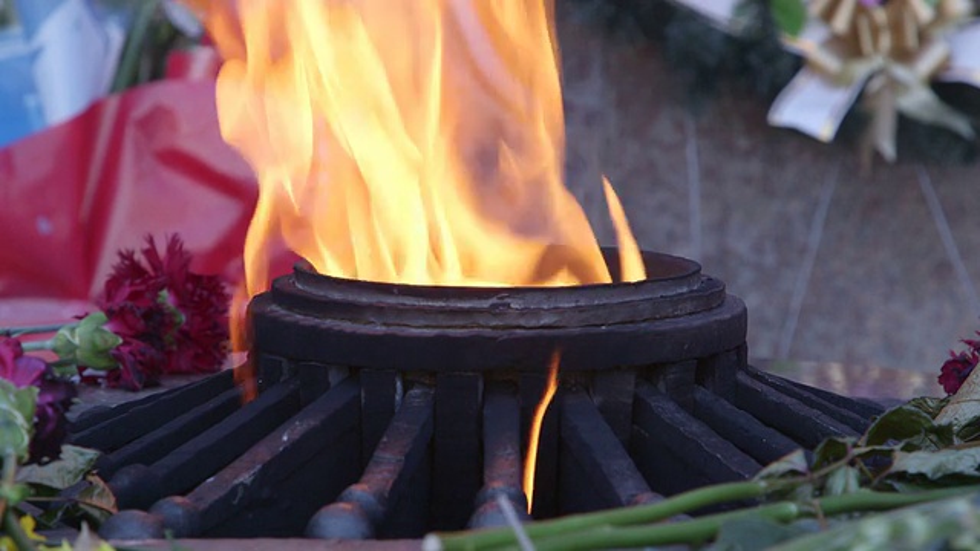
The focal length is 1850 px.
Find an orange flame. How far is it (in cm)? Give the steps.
Location: (536, 429)
Opposite edges: (527, 511), (556, 351)
Size in the image = sqrt((556 - 527)^2 + (511 - 351)^2) = 163 px
Physical size: about 7.0 cm
Distance = focal length * physical size / size in the image = 1850 * 7.0 / 163 = 79.4 cm
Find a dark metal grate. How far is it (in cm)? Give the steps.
Location: (458, 414)
Opposite edges: (78, 444), (875, 407)
Size in the image = sqrt((875 - 78)^2 + (444 - 407)^2) = 798 px
Physical size: about 34.2 cm
Distance = focal length * physical size / size in the image = 1850 * 34.2 / 798 = 79.3 cm
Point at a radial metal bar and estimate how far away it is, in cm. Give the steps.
Location: (274, 466)
Opposite edges: (166, 528), (359, 415)
Size in the image = sqrt((359 - 166)^2 + (528 - 415)^2) = 224 px
Physical size: about 9.0 cm
Distance = focal length * physical size / size in the image = 1850 * 9.0 / 224 = 74.3 cm
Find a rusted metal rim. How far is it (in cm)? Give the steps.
Location: (504, 302)
Opposite edges: (274, 302), (721, 296)
Size in the image = sqrt((721 - 274)^2 + (302 - 296)^2) = 447 px
Physical size: about 19.5 cm
Distance = focal length * physical size / size in the image = 1850 * 19.5 / 447 = 80.7 cm
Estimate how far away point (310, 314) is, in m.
0.829
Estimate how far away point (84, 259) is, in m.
1.351
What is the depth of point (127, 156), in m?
1.349
